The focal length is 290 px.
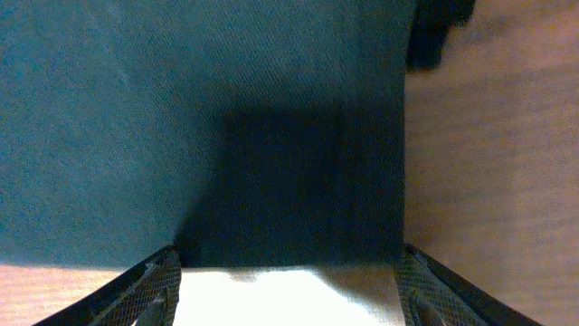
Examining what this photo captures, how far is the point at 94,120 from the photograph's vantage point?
10.7cm

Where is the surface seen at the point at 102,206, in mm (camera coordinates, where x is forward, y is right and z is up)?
(111, -70, -17)

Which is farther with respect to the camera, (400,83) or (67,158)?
(67,158)

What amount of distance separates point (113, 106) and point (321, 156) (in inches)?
3.02

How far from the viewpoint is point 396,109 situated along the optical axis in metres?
0.09

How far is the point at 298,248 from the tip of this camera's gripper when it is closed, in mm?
8

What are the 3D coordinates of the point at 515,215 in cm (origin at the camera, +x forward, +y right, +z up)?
(8.8, 6.9, -1.6)

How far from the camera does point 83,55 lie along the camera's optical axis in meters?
0.10

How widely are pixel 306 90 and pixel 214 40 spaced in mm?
35

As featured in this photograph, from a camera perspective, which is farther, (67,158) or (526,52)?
(67,158)

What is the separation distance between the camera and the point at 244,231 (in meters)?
0.10

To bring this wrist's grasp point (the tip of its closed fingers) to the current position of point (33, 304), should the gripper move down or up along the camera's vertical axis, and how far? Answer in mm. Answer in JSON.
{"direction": "down", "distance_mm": 29}

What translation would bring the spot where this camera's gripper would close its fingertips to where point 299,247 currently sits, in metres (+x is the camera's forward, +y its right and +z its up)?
(0.003, 0.005, 0.006)

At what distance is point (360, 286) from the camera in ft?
0.32

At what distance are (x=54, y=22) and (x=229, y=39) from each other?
0.220ft

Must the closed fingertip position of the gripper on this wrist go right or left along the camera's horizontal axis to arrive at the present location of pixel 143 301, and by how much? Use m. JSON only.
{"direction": "left", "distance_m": 0.036}

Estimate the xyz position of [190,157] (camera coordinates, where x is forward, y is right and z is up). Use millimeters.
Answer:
(102, -33, 2)

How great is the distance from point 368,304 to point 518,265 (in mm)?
47

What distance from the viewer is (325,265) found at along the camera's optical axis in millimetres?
100

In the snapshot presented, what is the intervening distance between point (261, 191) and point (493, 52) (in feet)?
0.27

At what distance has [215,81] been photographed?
0.321 ft

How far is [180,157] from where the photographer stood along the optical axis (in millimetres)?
103

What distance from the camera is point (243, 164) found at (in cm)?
9.9

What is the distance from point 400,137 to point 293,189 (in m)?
0.04

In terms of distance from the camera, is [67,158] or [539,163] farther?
[67,158]
